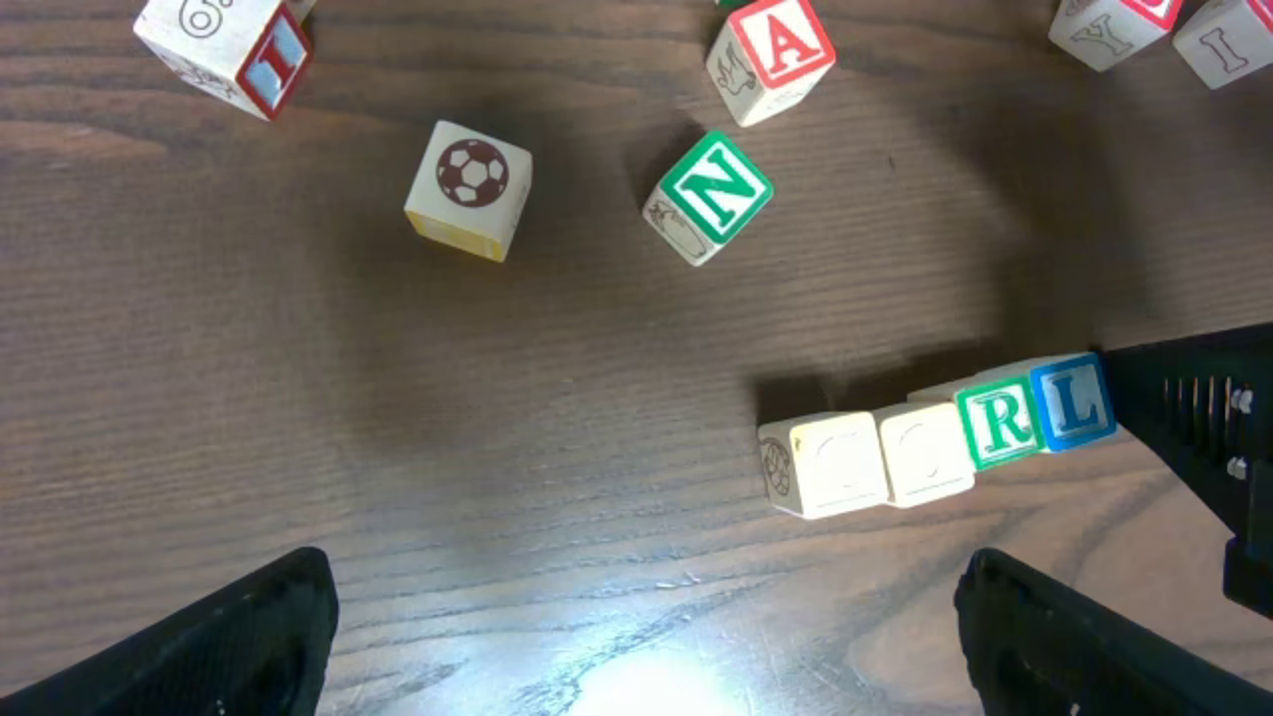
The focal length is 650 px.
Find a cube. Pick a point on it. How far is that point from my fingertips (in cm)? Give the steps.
Where the fingertips would meet: at (634, 587), depth ≈ 9.5 cm
Cube: at (470, 189), depth ≈ 19.3 cm
Ahead = object depth − fingertip depth = 19.3 − 9.5 = 9.8 cm
Right of the fingertips ≈ -5.0 cm
Down from the fingertips ≈ -8.4 cm
Straight-line distance = √(ahead² + right² + down²) = √(9.8² + (-5.0)² + (-8.4)²) = 13.8 cm
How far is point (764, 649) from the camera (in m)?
0.227
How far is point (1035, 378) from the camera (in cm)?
22.1
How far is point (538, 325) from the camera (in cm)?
22.4
